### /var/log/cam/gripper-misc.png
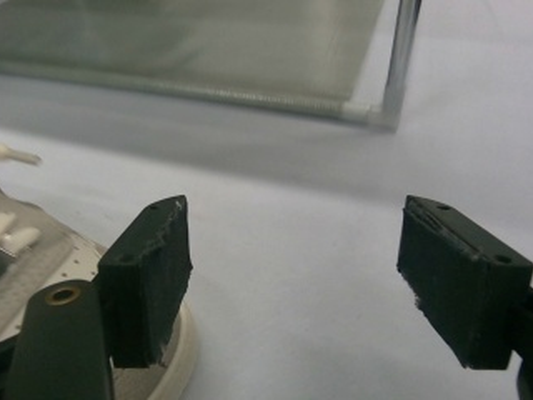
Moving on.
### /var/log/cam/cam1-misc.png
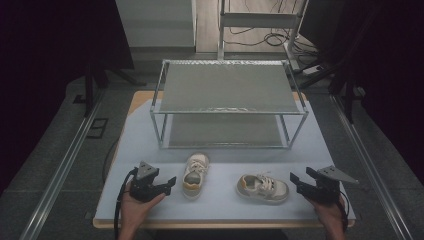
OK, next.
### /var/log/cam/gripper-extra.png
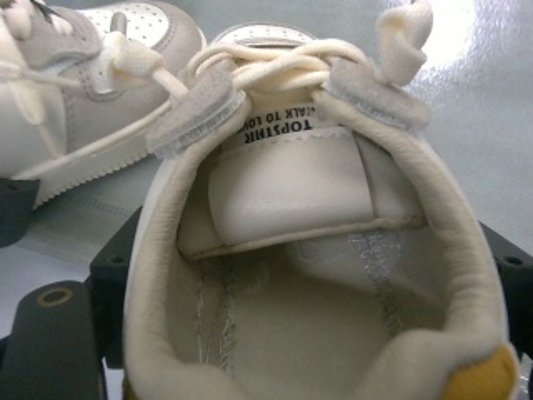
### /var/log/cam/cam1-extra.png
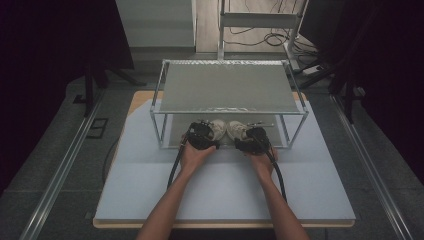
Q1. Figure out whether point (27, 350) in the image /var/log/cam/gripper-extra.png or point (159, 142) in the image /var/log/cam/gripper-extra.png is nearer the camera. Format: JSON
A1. {"estimate": "point (27, 350) in the image /var/log/cam/gripper-extra.png"}

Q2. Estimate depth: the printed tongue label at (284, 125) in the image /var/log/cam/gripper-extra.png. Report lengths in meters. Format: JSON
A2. {"estimate_m": 0.078}

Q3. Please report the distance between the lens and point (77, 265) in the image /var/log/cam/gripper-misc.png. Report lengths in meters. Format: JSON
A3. {"estimate_m": 0.118}

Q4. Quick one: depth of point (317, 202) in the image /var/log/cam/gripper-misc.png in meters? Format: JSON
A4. {"estimate_m": 0.186}

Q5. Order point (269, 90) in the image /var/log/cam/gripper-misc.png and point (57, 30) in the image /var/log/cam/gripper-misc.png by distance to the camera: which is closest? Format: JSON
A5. {"estimate": "point (269, 90) in the image /var/log/cam/gripper-misc.png"}

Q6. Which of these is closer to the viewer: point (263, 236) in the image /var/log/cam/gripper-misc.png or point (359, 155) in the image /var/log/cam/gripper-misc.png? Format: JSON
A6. {"estimate": "point (263, 236) in the image /var/log/cam/gripper-misc.png"}

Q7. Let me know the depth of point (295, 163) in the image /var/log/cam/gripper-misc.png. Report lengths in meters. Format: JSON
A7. {"estimate_m": 0.205}

